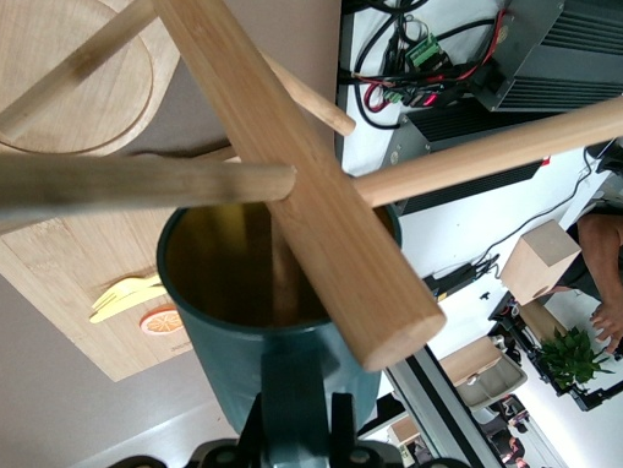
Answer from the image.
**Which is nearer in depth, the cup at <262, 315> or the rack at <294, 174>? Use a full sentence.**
In the comparison between the cup at <262, 315> and the rack at <294, 174>, the closer to the camera is the rack.

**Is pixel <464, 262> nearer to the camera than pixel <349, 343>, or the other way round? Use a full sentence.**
Pixel <349, 343> and pixel <464, 262> differ in depth, and the closer of them is pixel <349, 343>.

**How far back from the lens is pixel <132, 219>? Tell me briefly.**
In camera coordinates, pixel <132, 219> has a depth of 0.429 meters.

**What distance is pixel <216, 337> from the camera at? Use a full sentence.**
Judging by eye, pixel <216, 337> is 0.137 meters from the camera.

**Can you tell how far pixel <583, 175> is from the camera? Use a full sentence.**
The estimated depth of pixel <583, 175> from the camera is 0.926 meters.

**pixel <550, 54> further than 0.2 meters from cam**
Yes

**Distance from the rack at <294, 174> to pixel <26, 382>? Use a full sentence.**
In the real scene, pixel <26, 382> and the rack at <294, 174> are separated by 0.588 meters, point to point.

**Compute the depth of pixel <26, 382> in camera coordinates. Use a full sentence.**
Relative to the camera, pixel <26, 382> sits at a depth of 0.569 meters.

